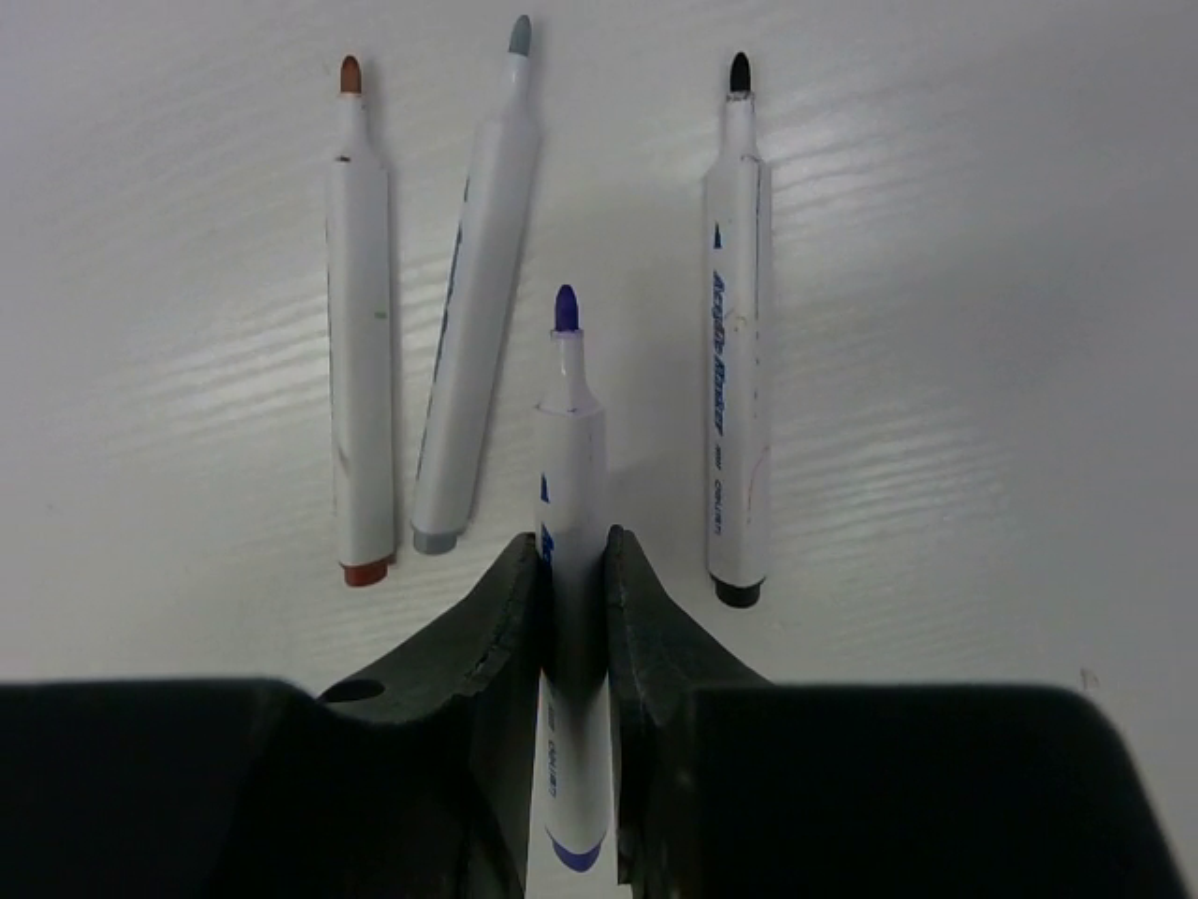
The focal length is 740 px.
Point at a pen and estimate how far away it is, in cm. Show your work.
Position in the image: (738, 216)
Endpoints: (737, 57), (740, 605)
Size in pixels = √((740 - 737)² + (605 - 57)²) = 548 px
Actual size ≈ 11.3 cm
Distance from the camera = focal length × actual size / size in pixels = 740 × 11.3 / 548 = 15.3 cm
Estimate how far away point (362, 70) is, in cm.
14.8
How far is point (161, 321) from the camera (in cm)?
16.5
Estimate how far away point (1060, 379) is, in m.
0.155
